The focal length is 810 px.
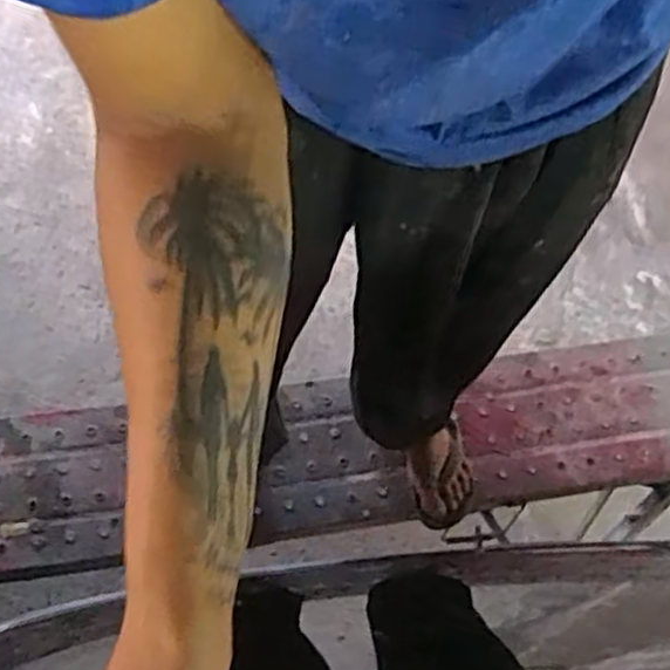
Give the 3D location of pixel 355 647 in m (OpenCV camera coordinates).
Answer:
(0.027, 0.403, 1.003)

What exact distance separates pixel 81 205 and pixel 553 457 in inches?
68.20

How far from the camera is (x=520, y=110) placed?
1.858 ft

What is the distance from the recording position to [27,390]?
7.071 feet

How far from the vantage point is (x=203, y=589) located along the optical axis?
0.279m

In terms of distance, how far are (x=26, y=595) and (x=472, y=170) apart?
1601 millimetres

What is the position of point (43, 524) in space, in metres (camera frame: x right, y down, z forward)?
(-0.423, 0.274, 1.104)

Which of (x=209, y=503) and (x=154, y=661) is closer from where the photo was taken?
(x=154, y=661)

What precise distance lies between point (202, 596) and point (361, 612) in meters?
0.805

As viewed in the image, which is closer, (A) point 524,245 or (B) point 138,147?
(B) point 138,147

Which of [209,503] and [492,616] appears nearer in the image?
[209,503]

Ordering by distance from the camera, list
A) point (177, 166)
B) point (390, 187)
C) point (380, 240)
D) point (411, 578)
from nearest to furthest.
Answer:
point (177, 166)
point (390, 187)
point (380, 240)
point (411, 578)

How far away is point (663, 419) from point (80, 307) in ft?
5.222

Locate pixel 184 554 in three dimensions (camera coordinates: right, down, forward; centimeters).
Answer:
(-5.4, 8.0, 28.0)

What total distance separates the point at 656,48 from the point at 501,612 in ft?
3.301

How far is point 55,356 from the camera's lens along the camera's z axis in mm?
2232

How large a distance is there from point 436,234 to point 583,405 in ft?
2.721

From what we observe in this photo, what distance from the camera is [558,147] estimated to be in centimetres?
64.4

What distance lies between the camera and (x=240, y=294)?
331mm

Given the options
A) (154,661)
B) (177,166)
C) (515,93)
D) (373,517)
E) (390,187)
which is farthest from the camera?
(373,517)

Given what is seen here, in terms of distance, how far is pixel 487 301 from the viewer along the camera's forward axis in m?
0.799

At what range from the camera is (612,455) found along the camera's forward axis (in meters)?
1.387

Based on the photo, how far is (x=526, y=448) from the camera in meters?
1.357
